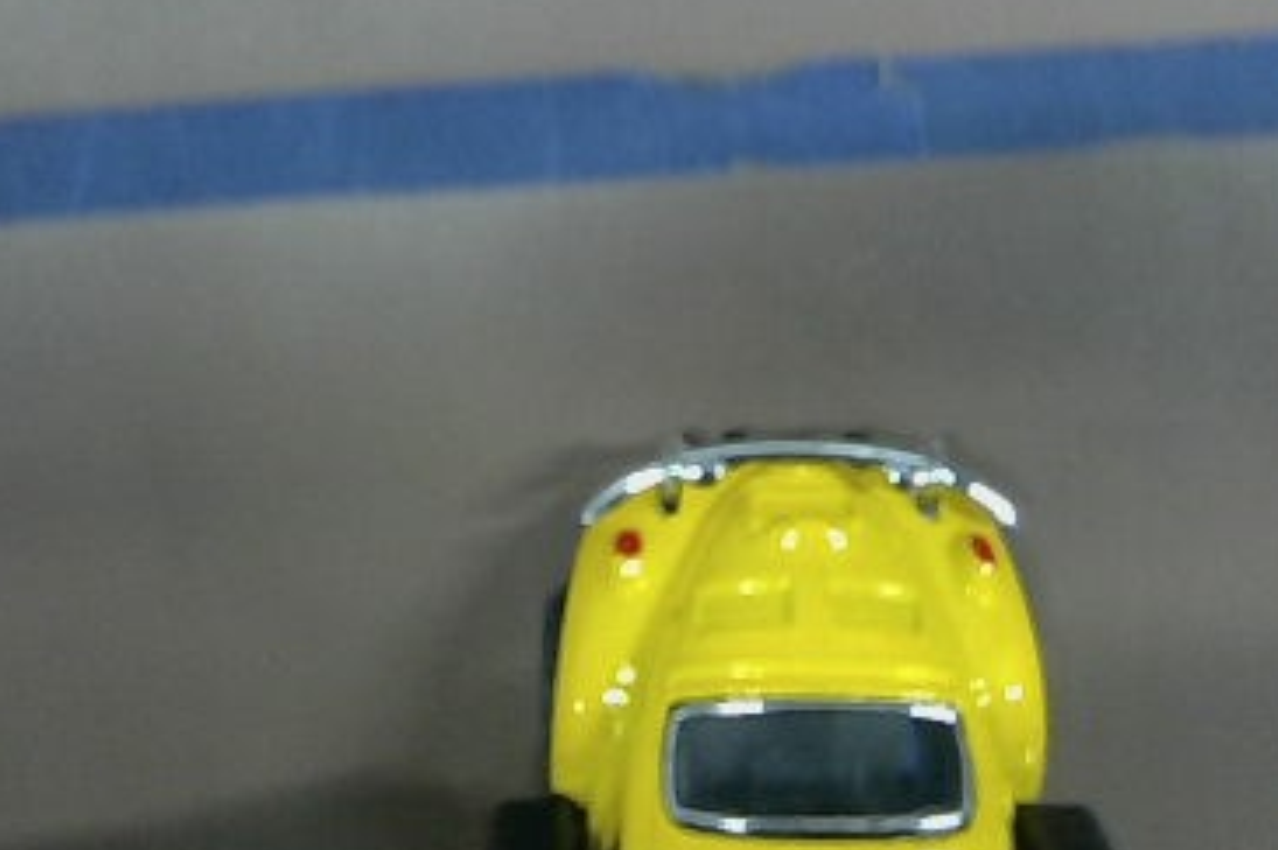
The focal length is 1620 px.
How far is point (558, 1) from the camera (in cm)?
15.8
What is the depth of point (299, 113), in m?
0.159
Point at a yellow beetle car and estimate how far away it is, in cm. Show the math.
Location: (800, 673)
Opposite edges: (565, 795), (1034, 795)
Apparent size = 1034 - 565 = 469 px
Physical size ≈ 4.1 cm
Distance from the camera = focal length * physical size / apparent size = 1620 * 4.1 / 469 = 14.2 cm
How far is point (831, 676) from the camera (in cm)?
14.0
